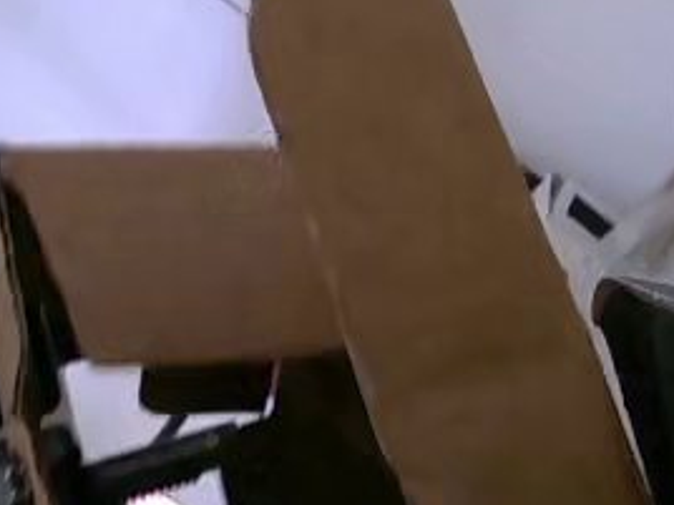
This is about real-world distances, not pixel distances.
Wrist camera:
Q: need distance point (670, 305) to point (31, 239)
Answer in a sentence.
A: As the crow flies, point (670, 305) to point (31, 239) is 3.6 inches.
Q: Estimate the distance between the camera and point (18, 342). Answer in a sentence.
A: Point (18, 342) is at a depth of 5.5 inches.
Q: Not the pixel distance, the real one: how far is point (157, 159) from point (388, 260)? Answer in a sentence.
A: The estimated distance from point (388, 260) to point (157, 159) is 2.8 inches.
Q: Next, the distance between point (18, 342) and point (406, 347). Answer in a sentence.
A: The segment joining point (18, 342) and point (406, 347) has a length of 2.9 inches.
Q: depth from camera for point (157, 159)
Answer in a sentence.
A: From where the picture was taken, point (157, 159) is about 5.9 inches away.
Q: What's the depth to point (670, 305)? Answer in a sentence.
A: Point (670, 305) is at a depth of 3.6 inches.
Q: Identify the one closer to the camera: point (177, 305) or point (406, 347). Answer in a sentence.
A: Of point (406, 347) and point (177, 305), the one nearer the lens is point (406, 347).
Q: How far back from the lens is point (31, 239)? Answer in a sentence.
A: The depth of point (31, 239) is 5.6 inches.
